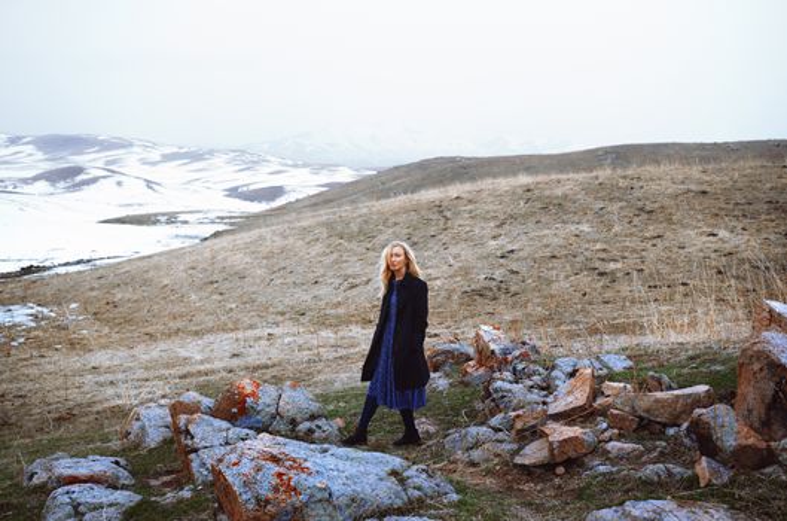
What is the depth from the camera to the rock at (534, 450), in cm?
553.1
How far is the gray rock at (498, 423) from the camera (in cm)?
657.4
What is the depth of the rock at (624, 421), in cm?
577.0
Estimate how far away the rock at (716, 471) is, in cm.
449.6
